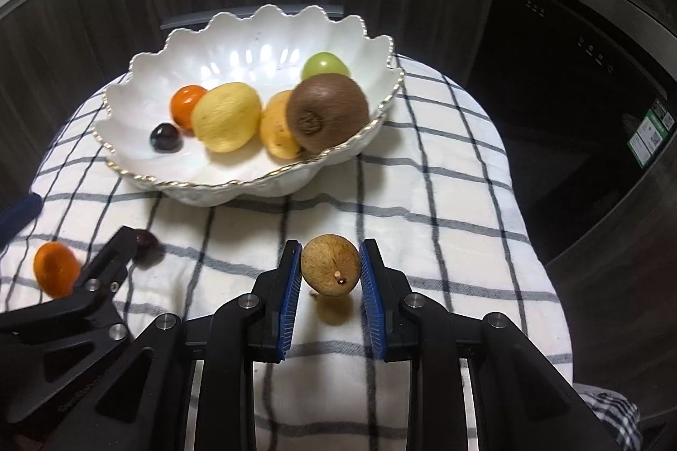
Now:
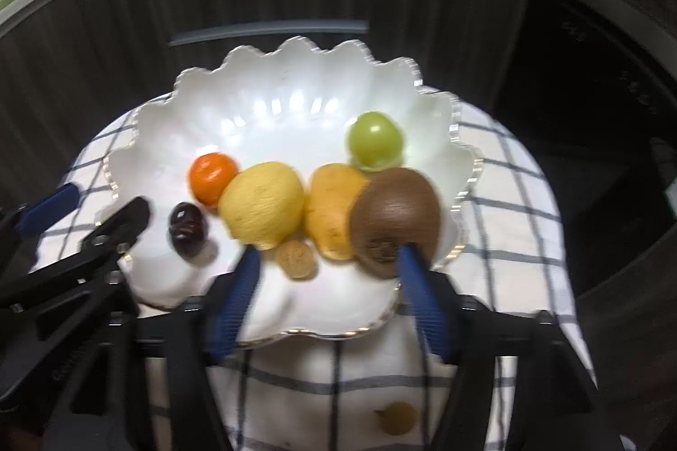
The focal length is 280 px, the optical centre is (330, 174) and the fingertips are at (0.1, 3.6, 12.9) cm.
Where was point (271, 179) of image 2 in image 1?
[233, 90]
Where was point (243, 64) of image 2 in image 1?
[223, 26]
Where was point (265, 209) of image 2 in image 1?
[225, 109]
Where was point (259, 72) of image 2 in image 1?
[237, 32]
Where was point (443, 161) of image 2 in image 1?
[378, 84]
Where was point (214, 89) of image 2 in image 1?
[198, 45]
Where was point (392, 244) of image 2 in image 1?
[314, 114]
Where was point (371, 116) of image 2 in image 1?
[321, 55]
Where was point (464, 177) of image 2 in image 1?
[389, 87]
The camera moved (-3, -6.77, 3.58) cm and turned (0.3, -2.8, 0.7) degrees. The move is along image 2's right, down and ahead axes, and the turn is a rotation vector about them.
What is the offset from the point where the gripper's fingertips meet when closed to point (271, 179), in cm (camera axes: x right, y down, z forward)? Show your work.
Match in image 1: (233, 90)
Lens distortion: too large to triangulate
Estimated depth ≈ 16.9 cm
Right of the camera = (x − centre x) × depth ÷ focal length = (271 − 330) × 16.9 ÷ 280 = -3.6 cm
Down from the camera = (y − centre y) × depth ÷ focal length = (179 − 174) × 16.9 ÷ 280 = 0.3 cm
From the fingertips = (right, down, depth) − fingertips = (-3.6, 0.3, 16.9) − (0.1, 3.6, 12.9) = (-3.7, -3.3, 4.0) cm
Would the fingertips close on that exact spot? no
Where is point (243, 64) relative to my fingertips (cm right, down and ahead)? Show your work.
Match in image 1: (223, 26)
Lens distortion: too large to triangulate
Estimated depth ≈ 27.4 cm
Right of the camera ≈ -9.3 cm
Down from the camera ≈ -11.8 cm
From the fingertips = (right, down, depth) − fingertips = (-9.3, -11.8, 27.4) − (0.1, 3.6, 12.9) = (-9.4, -15.4, 14.5) cm
Would the fingertips close on that exact spot? no
